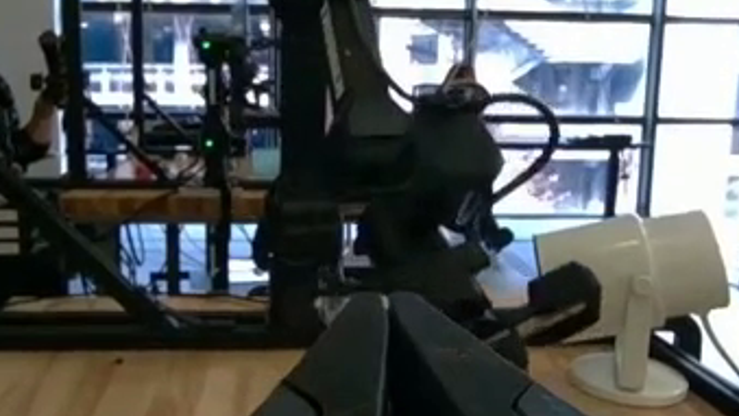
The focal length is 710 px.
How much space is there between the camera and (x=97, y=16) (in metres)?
3.484

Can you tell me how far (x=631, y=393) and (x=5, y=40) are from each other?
3.488 metres

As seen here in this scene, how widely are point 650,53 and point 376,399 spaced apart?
463.5cm

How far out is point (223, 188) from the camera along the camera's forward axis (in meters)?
1.736

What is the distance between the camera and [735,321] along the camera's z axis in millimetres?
3519

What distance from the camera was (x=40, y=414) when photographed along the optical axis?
0.574 m

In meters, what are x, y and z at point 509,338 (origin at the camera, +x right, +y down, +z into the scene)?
(0.086, 0.082, 0.449)

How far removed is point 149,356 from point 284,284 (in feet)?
0.507

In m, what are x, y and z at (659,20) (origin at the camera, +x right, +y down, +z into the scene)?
(1.705, -1.107, 4.272)

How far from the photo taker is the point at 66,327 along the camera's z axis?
0.723 meters

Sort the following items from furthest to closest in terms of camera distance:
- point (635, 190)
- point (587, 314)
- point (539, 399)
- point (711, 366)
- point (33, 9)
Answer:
point (635, 190) > point (33, 9) > point (711, 366) > point (587, 314) > point (539, 399)

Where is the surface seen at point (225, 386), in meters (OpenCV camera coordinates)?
(-0.132, 0.163, 0.643)

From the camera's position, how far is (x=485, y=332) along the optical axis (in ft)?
1.476

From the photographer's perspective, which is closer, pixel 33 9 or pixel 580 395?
pixel 580 395

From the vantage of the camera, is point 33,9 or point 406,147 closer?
point 406,147

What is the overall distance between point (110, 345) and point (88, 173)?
1.363m

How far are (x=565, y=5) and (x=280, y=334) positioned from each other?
3936 millimetres

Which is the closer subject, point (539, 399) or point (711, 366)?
point (539, 399)

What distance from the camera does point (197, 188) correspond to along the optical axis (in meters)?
1.807

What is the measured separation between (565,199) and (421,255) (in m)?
3.995

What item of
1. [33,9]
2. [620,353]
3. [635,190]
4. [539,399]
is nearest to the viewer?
[539,399]

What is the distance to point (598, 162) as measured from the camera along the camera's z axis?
4276mm

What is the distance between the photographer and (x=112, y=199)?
167.9cm
